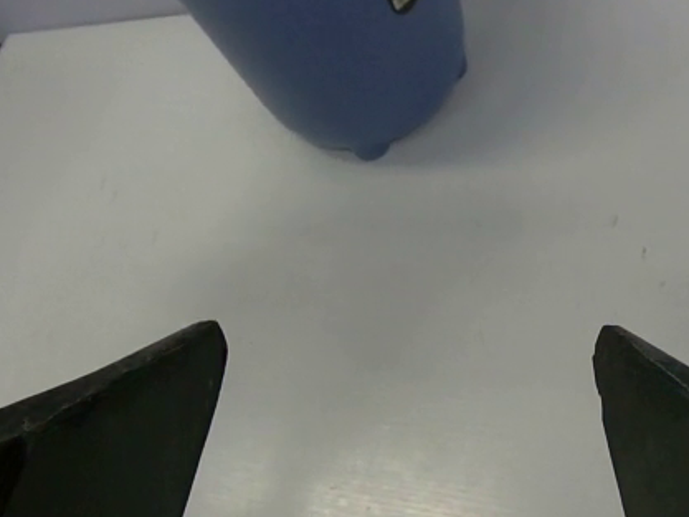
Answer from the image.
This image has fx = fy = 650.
- which nearer the spot at (289, 476) vs the spot at (14, 230): the spot at (289, 476)
- camera proximity the spot at (187, 426) vs the spot at (268, 308): the spot at (187, 426)
- camera-to-spot at (134, 83) distance: 78 centimetres
- measured depth of the spot at (427, 317): 51 centimetres
- straight-line distance the spot at (427, 317) to the spot at (134, 83): 48 centimetres
- estimated 3D distance, the spot at (14, 230) to the spot at (289, 476): 44 centimetres
- the spot at (450, 243) depth estimate: 53 centimetres
